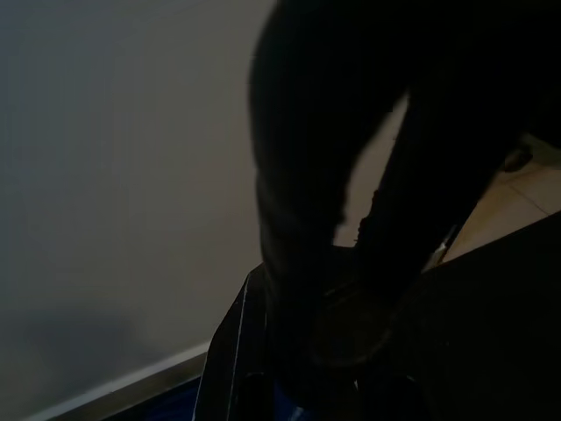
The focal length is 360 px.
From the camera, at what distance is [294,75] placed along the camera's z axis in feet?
0.15

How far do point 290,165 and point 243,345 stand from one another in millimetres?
37

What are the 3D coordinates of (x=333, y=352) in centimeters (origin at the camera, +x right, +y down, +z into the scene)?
(1.0, 2.7, 6.5)

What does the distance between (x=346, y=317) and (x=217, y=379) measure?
26mm

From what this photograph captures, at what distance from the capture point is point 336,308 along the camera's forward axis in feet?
0.22

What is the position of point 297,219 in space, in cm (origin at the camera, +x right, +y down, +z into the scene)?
(0.3, 0.2, 6.1)

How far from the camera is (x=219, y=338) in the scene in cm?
7.2

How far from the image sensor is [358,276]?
0.07m

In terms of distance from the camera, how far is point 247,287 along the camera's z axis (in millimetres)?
83

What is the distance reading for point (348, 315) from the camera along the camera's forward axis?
0.218ft

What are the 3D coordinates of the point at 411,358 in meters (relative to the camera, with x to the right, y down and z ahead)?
(0.024, 0.028, 0.064)

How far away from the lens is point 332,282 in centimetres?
6.7

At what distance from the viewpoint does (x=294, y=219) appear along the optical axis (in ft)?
0.20

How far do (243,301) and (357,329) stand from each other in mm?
26

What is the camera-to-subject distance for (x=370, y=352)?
65mm
